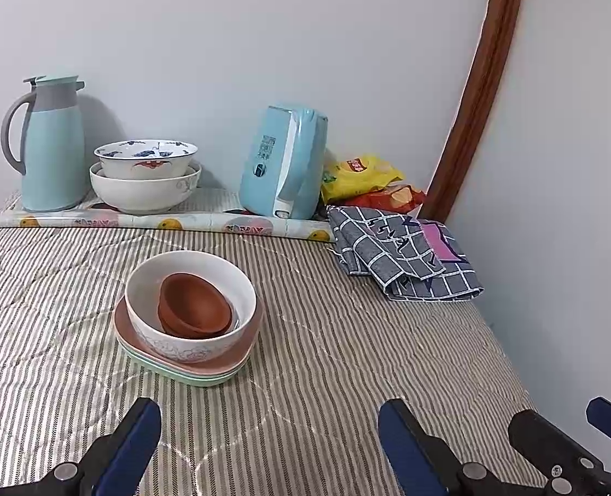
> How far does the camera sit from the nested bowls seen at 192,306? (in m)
Approximately 0.302 m.
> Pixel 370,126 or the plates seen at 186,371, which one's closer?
The plates seen at 186,371.
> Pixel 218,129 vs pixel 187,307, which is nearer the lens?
Pixel 187,307.
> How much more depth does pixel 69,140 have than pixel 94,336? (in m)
Approximately 0.143 m.
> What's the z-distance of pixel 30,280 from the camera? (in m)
Approximately 0.330 m.
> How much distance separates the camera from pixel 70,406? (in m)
Approximately 0.222 m.
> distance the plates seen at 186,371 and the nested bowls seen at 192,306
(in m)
Approximately 0.065 m.
